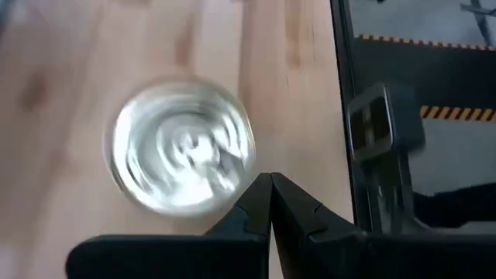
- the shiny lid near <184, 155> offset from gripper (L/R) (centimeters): left: 5
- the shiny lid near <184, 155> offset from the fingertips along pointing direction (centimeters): 6
